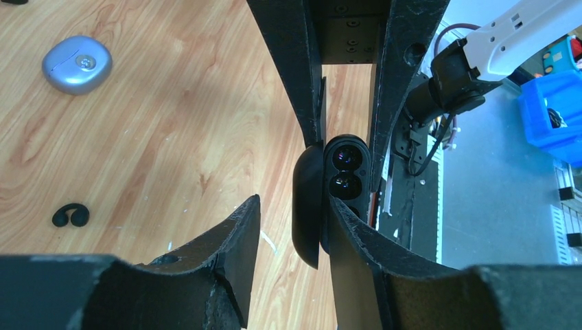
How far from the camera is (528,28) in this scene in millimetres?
333

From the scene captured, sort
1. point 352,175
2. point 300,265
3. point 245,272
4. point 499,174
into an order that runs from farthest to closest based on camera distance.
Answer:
point 499,174
point 300,265
point 352,175
point 245,272

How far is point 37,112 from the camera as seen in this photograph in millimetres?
281

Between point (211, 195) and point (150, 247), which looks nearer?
point (150, 247)

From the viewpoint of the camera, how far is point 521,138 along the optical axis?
2.250 feet

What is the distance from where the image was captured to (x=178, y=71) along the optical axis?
359 mm

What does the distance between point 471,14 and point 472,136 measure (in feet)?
0.963

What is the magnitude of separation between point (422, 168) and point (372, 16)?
36.2 cm

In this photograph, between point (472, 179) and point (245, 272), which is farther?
point (472, 179)

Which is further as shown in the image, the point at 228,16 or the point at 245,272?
the point at 228,16

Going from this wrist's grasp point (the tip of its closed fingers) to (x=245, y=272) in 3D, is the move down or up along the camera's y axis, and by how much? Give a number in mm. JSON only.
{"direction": "down", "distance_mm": 17}

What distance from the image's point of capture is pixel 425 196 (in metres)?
0.479

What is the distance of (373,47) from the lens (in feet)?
0.536

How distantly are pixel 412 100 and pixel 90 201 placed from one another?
0.464m

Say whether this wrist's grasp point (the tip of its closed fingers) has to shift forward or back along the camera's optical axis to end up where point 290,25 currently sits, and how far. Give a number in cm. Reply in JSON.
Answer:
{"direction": "back", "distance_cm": 3.2}

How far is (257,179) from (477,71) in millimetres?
318

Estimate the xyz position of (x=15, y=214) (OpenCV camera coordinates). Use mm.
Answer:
(-241, 40, 252)

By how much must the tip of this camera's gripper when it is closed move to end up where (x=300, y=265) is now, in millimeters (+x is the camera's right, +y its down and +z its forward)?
(7, 98, 204)

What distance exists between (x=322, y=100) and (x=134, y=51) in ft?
0.953

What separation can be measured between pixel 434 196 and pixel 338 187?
40.0 cm

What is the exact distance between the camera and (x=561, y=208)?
0.669 metres

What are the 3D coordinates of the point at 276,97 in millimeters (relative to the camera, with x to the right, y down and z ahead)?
(-27, -98, 412)

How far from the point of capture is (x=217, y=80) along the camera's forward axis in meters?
0.379

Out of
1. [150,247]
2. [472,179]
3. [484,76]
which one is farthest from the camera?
[472,179]

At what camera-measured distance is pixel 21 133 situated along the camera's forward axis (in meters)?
0.271

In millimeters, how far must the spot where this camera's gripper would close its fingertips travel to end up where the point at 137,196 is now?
218

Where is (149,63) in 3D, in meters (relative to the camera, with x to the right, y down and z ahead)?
(-0.172, -0.122, 0.345)
